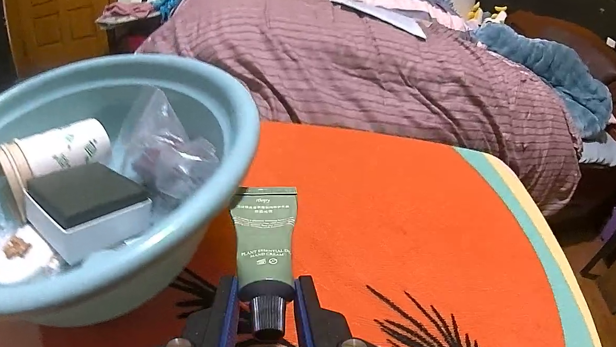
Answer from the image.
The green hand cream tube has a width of two centimetres.
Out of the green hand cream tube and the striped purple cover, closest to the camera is the green hand cream tube.
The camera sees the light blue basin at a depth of twenty-three centimetres.
